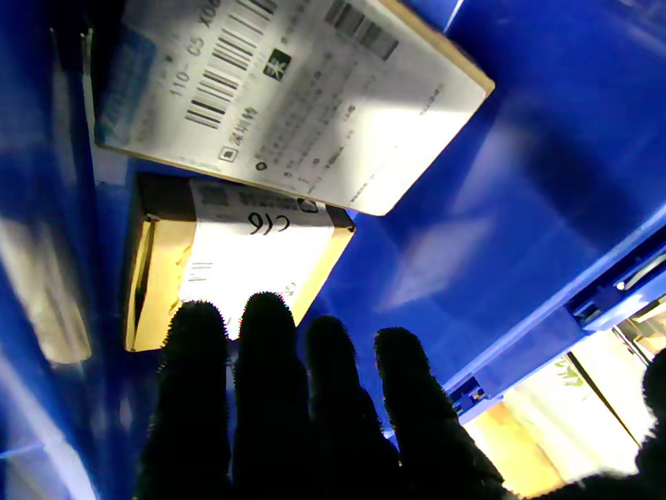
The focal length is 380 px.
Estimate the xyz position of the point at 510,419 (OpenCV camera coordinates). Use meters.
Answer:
(0.420, 0.400, 0.851)

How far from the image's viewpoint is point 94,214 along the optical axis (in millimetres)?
175

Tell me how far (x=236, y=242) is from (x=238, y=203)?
2.0 cm

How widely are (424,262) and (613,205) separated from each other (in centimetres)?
10.2

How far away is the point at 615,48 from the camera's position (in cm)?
12.2

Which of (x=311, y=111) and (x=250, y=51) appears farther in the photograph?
(x=311, y=111)

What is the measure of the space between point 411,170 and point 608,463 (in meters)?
1.15

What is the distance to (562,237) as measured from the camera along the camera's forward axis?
14.7 centimetres

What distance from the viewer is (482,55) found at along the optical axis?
0.17m

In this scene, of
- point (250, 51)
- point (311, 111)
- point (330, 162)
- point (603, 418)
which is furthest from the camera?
point (603, 418)

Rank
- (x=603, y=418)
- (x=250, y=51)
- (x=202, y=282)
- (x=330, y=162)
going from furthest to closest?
(x=603, y=418) > (x=202, y=282) > (x=330, y=162) > (x=250, y=51)

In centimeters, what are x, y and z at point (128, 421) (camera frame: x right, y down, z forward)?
(-11.3, 9.6, 22.1)

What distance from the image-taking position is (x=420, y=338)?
222 millimetres

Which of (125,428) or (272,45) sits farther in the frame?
(125,428)

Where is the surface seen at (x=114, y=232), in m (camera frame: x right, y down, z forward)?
(-0.103, -0.008, 0.190)

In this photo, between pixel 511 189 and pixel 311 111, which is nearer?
pixel 311 111

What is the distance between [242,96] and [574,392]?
1.25 m

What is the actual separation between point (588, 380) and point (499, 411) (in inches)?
17.28

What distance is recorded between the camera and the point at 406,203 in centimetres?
22.2

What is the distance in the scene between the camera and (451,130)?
170 mm

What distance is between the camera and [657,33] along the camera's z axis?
11.1 cm

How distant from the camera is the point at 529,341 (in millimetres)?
169

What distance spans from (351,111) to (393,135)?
24 mm
